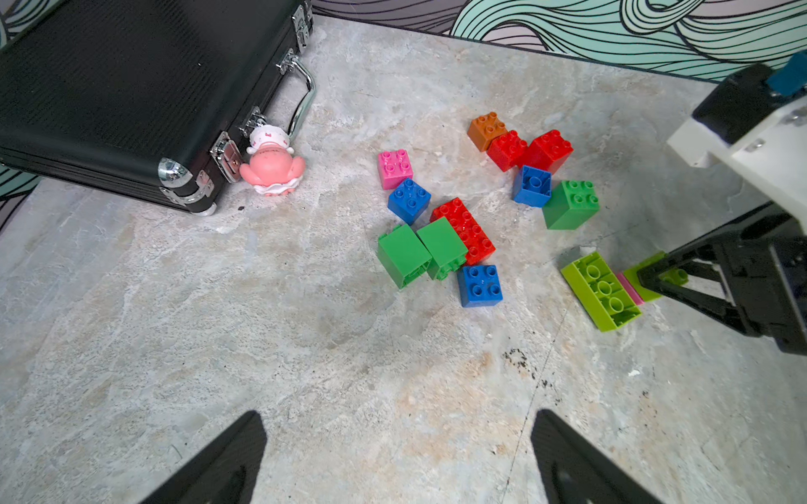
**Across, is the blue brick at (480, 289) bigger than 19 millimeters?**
yes

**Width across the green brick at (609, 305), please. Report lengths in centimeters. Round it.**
4 centimeters or so.

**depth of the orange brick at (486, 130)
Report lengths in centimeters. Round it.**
Somewhere near 32 centimeters.

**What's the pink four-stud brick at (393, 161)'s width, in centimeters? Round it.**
Probably around 3 centimeters.

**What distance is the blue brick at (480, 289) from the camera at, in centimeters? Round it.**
It's about 25 centimeters away.

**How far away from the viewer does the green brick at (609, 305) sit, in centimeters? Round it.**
I'd say 26 centimeters.

